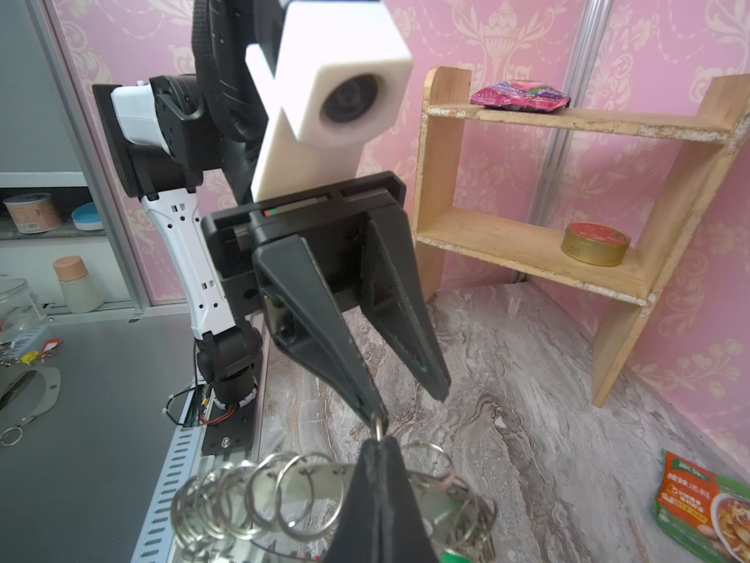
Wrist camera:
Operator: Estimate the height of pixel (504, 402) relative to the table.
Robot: It's 0.0 inches up.
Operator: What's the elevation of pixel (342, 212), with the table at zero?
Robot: It's 16.0 inches up.
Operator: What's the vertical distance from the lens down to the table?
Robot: It's 18.1 inches up.
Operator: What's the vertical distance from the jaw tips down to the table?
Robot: The drop is 14.5 inches.
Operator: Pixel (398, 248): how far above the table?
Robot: Its height is 15.6 inches.
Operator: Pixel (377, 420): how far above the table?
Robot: Its height is 14.2 inches.
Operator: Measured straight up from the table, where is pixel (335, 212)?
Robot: It's 16.0 inches up.
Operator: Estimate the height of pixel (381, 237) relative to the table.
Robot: It's 15.7 inches up.
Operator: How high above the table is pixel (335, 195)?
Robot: Its height is 16.2 inches.
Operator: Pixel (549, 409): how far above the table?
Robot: Its height is 0.0 inches.
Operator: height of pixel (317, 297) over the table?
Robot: Its height is 15.3 inches.
